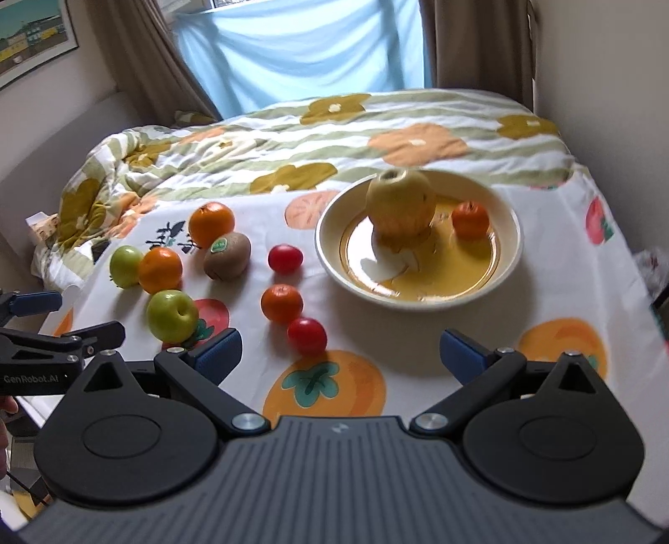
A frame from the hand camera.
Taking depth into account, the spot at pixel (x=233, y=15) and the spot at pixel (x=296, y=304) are 1.703 metres apart.
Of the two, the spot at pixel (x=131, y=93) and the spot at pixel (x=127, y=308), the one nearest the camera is the spot at pixel (x=127, y=308).
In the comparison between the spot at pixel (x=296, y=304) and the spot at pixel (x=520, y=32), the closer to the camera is the spot at pixel (x=296, y=304).
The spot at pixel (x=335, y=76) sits 1.429 metres from the camera.
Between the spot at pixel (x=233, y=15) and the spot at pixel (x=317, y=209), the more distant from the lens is the spot at pixel (x=233, y=15).
